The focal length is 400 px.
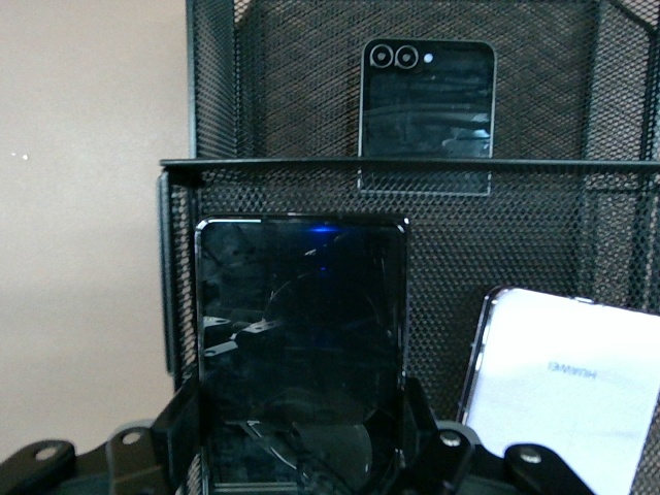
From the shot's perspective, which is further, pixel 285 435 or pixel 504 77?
pixel 504 77

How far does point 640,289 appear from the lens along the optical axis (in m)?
0.231

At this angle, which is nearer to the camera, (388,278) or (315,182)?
(388,278)

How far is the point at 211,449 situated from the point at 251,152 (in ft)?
0.619

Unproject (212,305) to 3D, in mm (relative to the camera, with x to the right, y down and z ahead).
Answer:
(-41, 19, 136)

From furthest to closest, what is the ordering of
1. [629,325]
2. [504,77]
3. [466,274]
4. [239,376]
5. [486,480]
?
1. [504,77]
2. [466,274]
3. [629,325]
4. [239,376]
5. [486,480]

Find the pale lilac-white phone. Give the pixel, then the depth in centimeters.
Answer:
(567, 387), 16.2 centimeters

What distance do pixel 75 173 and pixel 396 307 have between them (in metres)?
0.278

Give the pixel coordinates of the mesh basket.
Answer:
(211, 93)

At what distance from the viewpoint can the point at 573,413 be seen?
16.2 cm

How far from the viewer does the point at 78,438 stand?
1.049ft

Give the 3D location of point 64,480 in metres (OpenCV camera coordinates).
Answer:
(-0.066, 0.057, 0.098)

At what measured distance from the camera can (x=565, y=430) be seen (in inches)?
6.44

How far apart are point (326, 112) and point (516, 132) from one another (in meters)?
0.139

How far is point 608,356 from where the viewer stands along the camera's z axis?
0.159m

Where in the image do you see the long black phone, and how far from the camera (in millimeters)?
(301,345), 138 millimeters

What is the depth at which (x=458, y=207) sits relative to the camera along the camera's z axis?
21.6cm

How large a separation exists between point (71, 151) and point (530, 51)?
1.128 ft

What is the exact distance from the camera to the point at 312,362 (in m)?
0.138

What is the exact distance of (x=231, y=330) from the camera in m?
0.137
